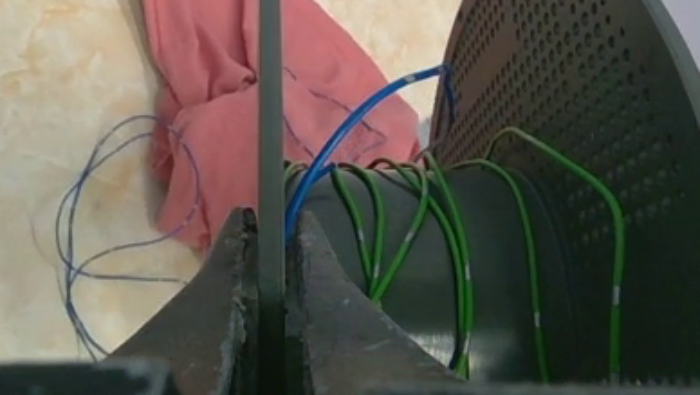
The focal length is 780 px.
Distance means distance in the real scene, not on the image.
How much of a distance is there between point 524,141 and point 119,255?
1.234 ft

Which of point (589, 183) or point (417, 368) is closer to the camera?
point (417, 368)

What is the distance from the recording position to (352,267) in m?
0.162

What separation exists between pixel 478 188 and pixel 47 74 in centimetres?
40.3

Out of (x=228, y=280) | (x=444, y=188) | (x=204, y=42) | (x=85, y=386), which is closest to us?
(x=85, y=386)

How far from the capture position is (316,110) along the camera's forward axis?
0.610 m

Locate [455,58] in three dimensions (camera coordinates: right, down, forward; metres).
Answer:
(0.031, -0.041, 0.231)

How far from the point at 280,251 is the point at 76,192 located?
1.368 feet

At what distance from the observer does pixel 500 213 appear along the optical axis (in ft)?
0.574

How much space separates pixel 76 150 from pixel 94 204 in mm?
38

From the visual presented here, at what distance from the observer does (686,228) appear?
0.133m

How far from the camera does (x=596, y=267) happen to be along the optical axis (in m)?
0.157

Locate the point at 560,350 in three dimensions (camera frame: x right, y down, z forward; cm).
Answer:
(4.1, 3.0, 16.4)

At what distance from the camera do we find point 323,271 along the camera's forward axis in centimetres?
10.9

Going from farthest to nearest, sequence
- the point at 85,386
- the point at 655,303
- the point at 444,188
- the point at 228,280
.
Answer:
1. the point at 444,188
2. the point at 655,303
3. the point at 228,280
4. the point at 85,386

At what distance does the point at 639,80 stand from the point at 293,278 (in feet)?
0.253

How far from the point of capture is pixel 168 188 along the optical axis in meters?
0.544

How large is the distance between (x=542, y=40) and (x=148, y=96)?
421mm

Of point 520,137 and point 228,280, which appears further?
point 520,137

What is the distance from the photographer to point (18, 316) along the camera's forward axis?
0.448 meters

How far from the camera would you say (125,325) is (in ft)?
1.625

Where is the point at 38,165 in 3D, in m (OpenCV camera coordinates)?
(-0.198, -0.020, 0.479)
